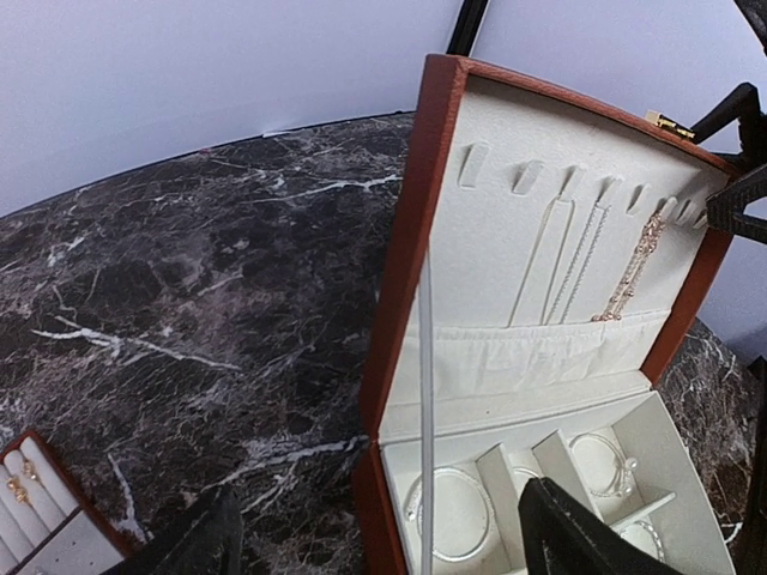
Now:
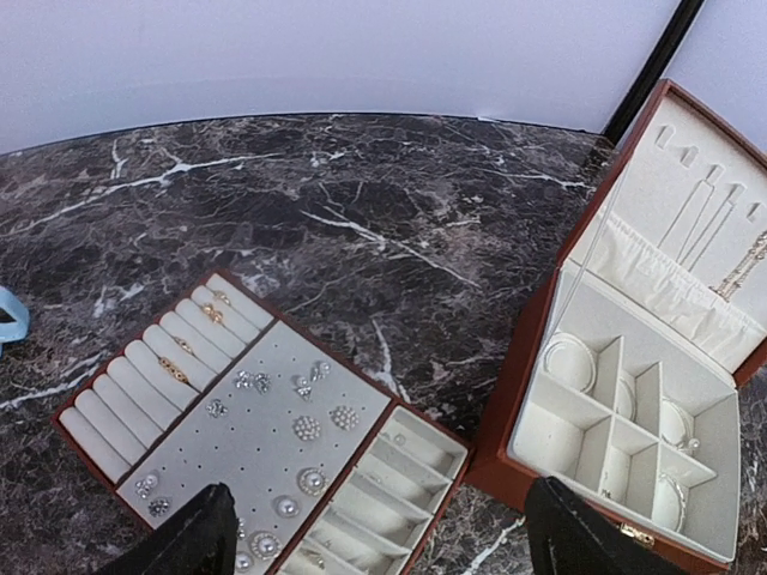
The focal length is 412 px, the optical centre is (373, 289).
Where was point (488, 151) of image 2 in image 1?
[264, 175]
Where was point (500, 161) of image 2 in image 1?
[279, 182]
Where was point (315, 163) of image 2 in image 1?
[52, 261]
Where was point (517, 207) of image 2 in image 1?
[296, 238]
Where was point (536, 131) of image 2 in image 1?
[334, 129]
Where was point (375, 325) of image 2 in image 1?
[111, 460]
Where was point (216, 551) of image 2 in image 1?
on the gripper
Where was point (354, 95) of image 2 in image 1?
[104, 157]
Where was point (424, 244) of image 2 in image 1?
[167, 332]
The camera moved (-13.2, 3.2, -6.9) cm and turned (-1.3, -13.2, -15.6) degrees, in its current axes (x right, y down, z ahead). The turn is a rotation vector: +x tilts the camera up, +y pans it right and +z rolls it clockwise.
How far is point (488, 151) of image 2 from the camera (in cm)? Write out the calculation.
Same point in image 1: (264, 175)
Lens distortion: too large to triangulate
Depth by eye ≈ 50.6 cm
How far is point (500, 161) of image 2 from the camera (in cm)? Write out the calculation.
Same point in image 1: (279, 182)
Lens distortion: too large to triangulate
Depth by eye ≈ 50.0 cm
